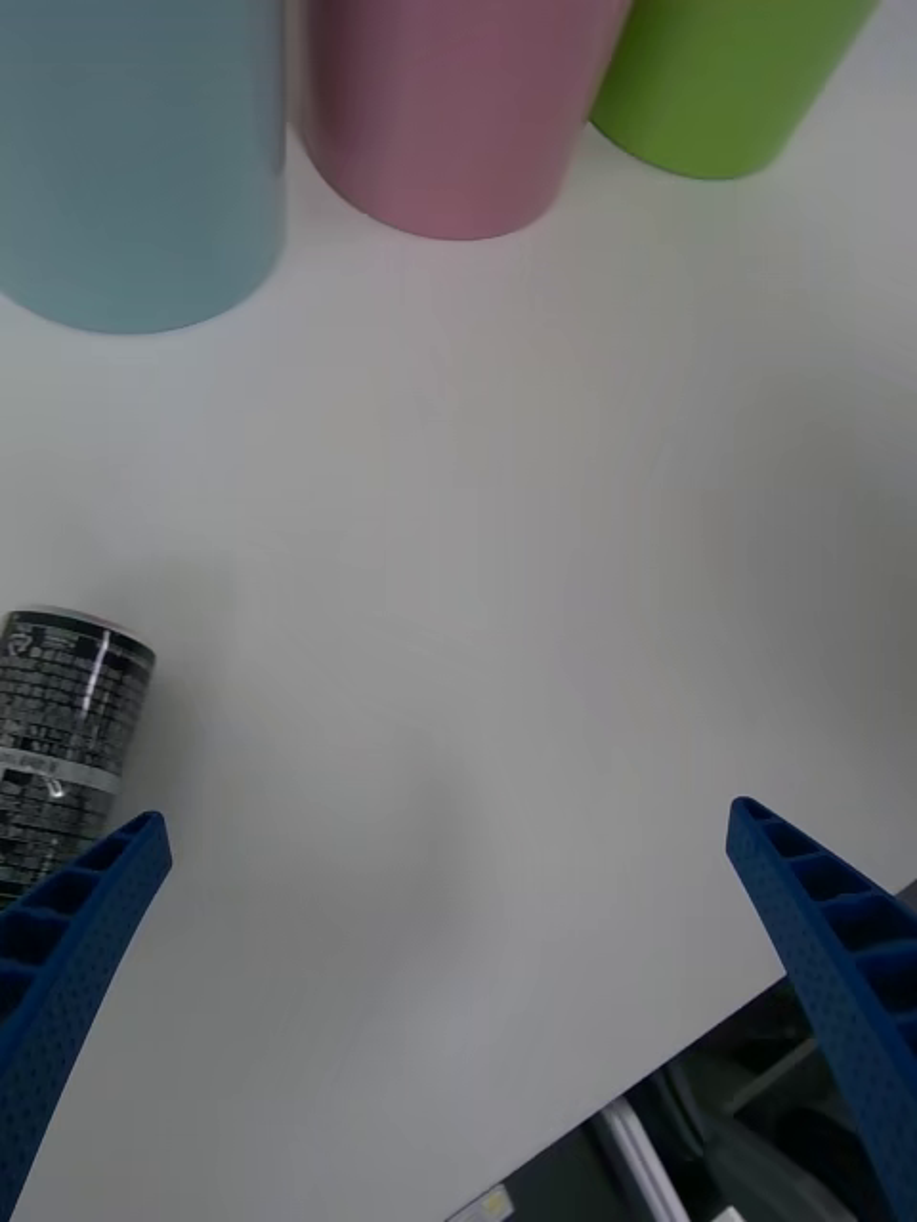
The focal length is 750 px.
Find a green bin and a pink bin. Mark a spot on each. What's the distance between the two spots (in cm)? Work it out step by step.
Green bin: at (726, 79), depth ≈ 38.3 cm
Pink bin: at (451, 115), depth ≈ 32.7 cm
Offset across the image ≈ 15.3 cm
Depth offset = 38.3 − 32.7 = 5.6 cm
Total distance = √(offset across the image² + depth offset²) = √(15.3² + 5.6²) = 16.3 cm
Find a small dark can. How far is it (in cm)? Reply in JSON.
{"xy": [58, 766], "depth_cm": 23.2}
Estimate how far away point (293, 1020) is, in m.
0.25
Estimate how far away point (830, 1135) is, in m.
0.46
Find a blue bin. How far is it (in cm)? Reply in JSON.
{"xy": [144, 170], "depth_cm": 26.6}
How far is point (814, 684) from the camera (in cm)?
32.3
